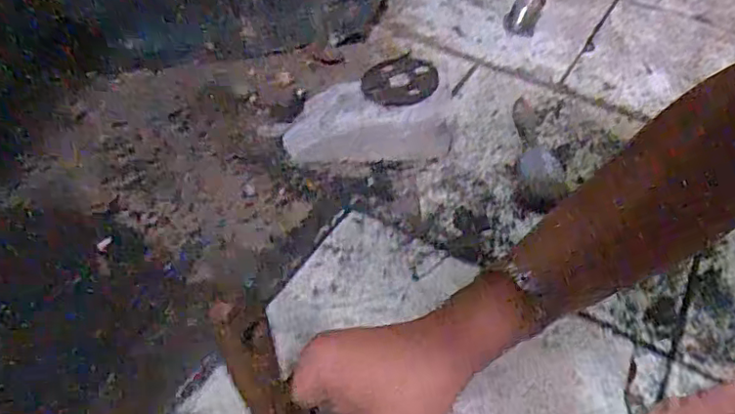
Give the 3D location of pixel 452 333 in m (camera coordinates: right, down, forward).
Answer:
(0.051, 0.077, 0.362)

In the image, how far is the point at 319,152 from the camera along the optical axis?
60.7 cm

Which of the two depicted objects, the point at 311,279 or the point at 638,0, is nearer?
the point at 311,279

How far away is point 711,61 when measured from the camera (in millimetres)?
811

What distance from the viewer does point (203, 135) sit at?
62.3cm

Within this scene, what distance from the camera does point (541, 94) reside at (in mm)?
732

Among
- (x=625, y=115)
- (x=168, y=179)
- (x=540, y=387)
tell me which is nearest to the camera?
(x=540, y=387)

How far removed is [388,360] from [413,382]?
1.9 centimetres

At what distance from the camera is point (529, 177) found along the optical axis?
61.8 centimetres

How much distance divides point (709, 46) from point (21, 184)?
874 mm

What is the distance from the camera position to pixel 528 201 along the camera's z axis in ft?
1.937

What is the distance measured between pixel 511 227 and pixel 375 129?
16.5 cm

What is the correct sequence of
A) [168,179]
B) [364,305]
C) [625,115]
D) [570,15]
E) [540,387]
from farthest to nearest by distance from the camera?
[570,15], [625,115], [168,179], [364,305], [540,387]

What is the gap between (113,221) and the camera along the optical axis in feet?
1.757

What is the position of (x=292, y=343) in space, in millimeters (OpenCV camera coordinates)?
(-59, 108, 480)

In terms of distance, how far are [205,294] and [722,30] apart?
844mm

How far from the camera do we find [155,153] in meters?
0.599

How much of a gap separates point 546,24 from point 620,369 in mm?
548

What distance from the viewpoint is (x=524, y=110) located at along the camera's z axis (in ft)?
2.303

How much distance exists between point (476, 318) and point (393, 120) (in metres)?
0.279

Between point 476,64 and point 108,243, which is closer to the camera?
point 108,243

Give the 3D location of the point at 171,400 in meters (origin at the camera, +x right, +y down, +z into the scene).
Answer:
(-0.139, 0.138, 0.437)
